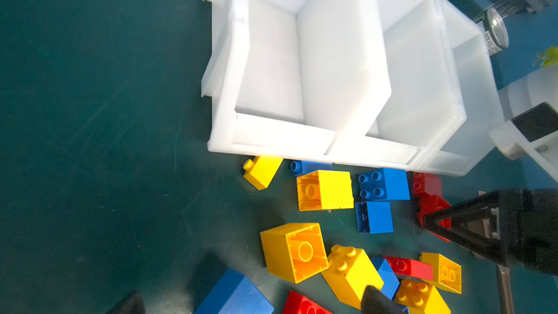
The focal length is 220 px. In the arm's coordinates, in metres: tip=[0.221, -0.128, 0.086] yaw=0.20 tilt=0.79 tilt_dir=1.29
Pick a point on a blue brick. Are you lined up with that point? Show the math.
Blue brick: at (233, 308)
Spot straight below the gripper: (204, 262)
Offset right in the image ≈ 0.012 m
Offset up in the image ≈ -0.022 m
Image right, in the arm's axes = (cos(yaw), sin(yaw)) = (cos(0.20), sin(0.20)) = (0.980, 0.199)
Image up, in the arm's axes = (-sin(yaw), cos(yaw)) = (-0.199, 0.980)
Move = offset right * image right + offset up * image up = 0.012 * (0.980, 0.199) + (-0.022) * (-0.199, 0.980) = (0.016, -0.019) m
Target = tip + move = (0.221, -0.128) + (0.016, -0.019) = (0.237, -0.147) m
Distance to move = sqrt(0.016^2 + (-0.019)^2) = 0.025 m
Lined up (within 0.02 m)? 0.025 >= 0.02, so no
